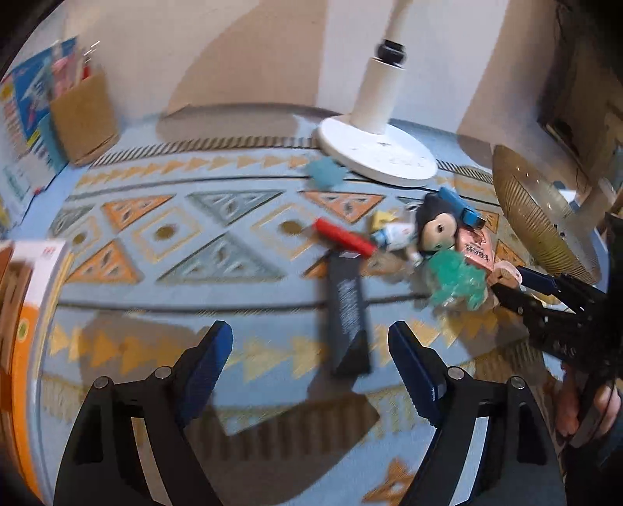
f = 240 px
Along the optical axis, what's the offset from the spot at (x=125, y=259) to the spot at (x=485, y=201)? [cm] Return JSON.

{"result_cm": 12.7}

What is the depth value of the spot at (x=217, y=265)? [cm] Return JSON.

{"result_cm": 15.2}

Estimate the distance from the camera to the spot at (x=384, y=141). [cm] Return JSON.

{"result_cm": 26.5}

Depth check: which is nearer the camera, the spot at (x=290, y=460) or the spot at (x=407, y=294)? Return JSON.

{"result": "spot at (x=290, y=460)"}

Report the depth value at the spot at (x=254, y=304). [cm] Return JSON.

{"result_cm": 14.1}

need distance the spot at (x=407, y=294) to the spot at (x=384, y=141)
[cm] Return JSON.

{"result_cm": 20.5}

